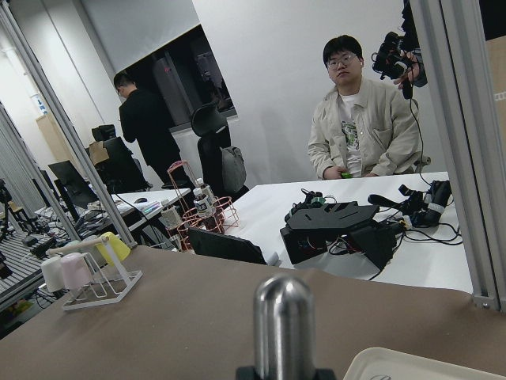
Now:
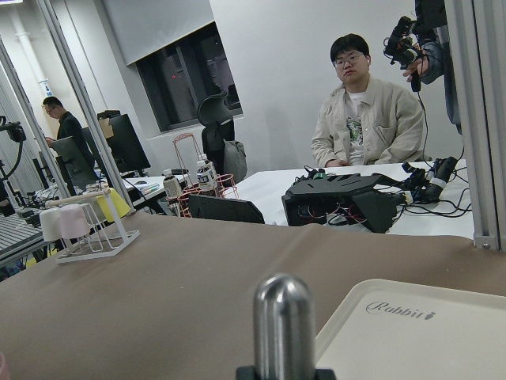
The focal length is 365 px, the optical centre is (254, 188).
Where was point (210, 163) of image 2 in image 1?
[207, 187]
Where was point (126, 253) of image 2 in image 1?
[130, 299]
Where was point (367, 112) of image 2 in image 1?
[361, 115]
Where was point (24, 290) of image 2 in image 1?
[34, 345]
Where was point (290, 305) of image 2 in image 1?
moved
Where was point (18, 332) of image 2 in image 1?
out of view
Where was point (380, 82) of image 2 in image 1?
[373, 83]
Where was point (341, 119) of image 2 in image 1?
[336, 124]
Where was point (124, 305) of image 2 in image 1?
[131, 368]
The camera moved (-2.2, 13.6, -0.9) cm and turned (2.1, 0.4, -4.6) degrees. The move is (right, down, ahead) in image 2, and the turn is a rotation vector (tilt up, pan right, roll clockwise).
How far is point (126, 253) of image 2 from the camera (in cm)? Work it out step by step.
Same point in image 1: (130, 299)
Lens distortion: small
Corrected for the turn = (130, 299) rotated by (-2.1, -0.4, 4.6) degrees = (117, 303)
Parallax in y = 303 - 253 = 50 px
Pixels from centre = 303 - 188 = 115 px
Depth = (focal length * move down - pixels from centre * move ahead) / parallax = (365 * 13.6 - 115 * (-0.9)) / 50 = (4964 - (-103.5)) / 50 = 5067.5 / 50 = 101.3 cm
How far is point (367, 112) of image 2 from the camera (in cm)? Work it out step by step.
Same point in image 1: (361, 115)
Lens distortion: small
Corrected for the turn = (361, 115) rotated by (-2.1, -0.4, 4.6) degrees = (363, 138)
Parallax in y = 138 - 112 = 26 px
Pixels from centre = 138 - 188 = -50 px
Depth = (focal length * move down - pixels from centre * move ahead) / parallax = (365 * 13.6 - (-50) * (-0.9)) / 26 = (4964 - 45) / 26 = 4919 / 26 = 189.2 cm
